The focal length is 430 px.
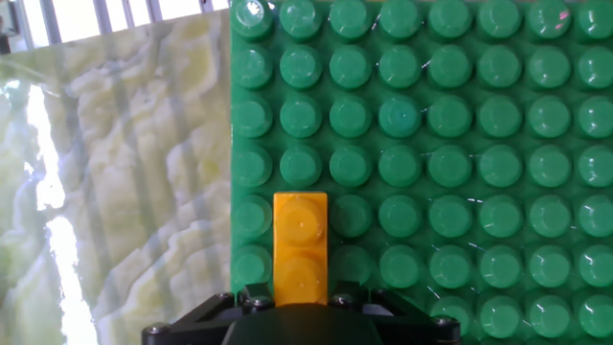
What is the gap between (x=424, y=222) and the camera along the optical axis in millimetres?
268

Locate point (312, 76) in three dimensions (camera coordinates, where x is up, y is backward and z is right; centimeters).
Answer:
(5.6, -26.1, 0.2)

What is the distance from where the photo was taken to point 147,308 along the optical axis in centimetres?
33.1

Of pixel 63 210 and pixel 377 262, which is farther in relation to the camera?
pixel 63 210

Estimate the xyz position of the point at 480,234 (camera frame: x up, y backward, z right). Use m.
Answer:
(-0.040, -0.267, 0.105)

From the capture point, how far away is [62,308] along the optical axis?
1.083ft

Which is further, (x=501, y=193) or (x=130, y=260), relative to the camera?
(x=130, y=260)

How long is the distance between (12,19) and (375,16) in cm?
27.8

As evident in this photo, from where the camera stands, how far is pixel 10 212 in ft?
1.08

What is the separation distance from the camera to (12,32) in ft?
1.09

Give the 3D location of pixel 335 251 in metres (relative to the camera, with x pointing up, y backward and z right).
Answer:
(-0.051, -0.265, 0.016)

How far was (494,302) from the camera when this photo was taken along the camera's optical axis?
0.26 m

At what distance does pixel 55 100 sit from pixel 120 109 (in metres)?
0.05

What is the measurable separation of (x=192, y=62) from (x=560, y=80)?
25.5 cm

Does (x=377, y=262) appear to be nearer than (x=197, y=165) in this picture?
Yes

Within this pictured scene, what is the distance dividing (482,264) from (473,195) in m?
0.04

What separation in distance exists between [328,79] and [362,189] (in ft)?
0.23

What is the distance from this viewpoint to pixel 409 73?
26.4 centimetres

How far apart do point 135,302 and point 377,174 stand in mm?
210

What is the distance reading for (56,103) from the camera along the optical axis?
0.33 metres

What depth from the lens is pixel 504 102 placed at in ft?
0.87
